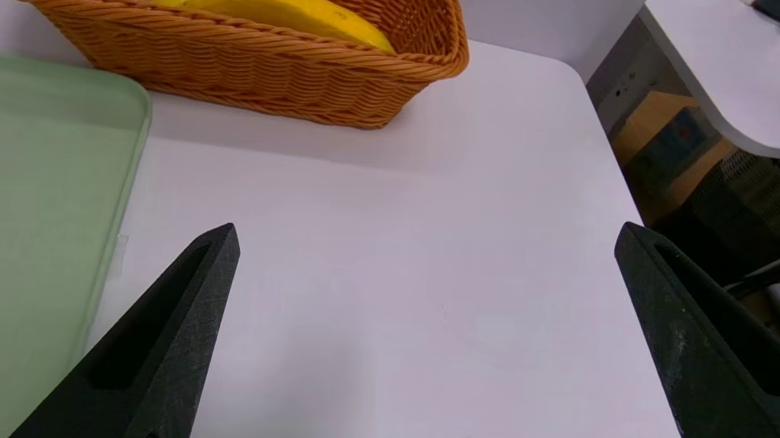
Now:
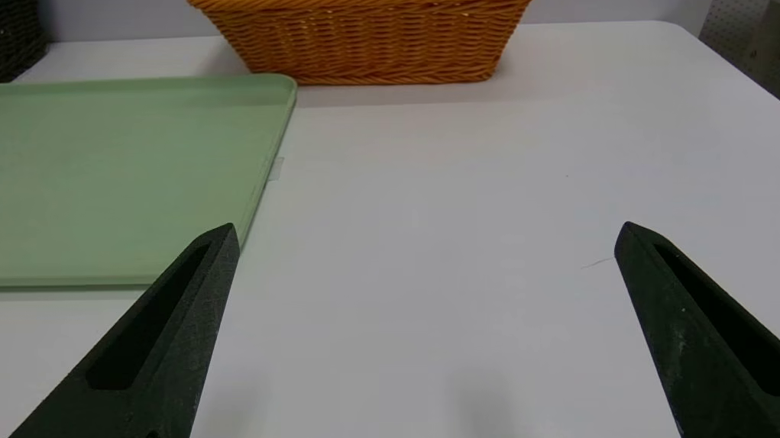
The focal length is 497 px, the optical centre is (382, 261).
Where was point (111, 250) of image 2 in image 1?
out of view
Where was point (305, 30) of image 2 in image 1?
[170, 47]
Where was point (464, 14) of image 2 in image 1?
[370, 79]
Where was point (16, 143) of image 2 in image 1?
out of view
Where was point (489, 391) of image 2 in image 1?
out of view
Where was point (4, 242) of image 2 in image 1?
out of view
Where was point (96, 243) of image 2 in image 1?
out of view
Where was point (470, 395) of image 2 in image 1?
out of view
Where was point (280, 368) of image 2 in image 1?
out of view
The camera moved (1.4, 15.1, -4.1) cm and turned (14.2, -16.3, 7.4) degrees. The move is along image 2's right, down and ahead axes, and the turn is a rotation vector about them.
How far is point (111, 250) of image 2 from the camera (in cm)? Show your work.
Match in image 1: out of view, so can't triangulate
Estimated depth ≈ 29.0 cm
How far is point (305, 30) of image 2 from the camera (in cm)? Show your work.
Match in image 1: (170, 47)
Lens distortion: small
Corrected for the turn = (170, 47) rotated by (-14.2, 16.3, -7.4) degrees = (316, 208)
Parallax in y = 208 - 30 = 178 px
Pixels from centre = 208 - 261 = -53 px
Depth = (focal length × move down - pixels from centre × move ahead) / parallax = (497 × 15.1 - (-53) × (-4.1)) / 178 = (7504.7 - 217.3) / 178 = 7287.4 / 178 = 40.9 cm
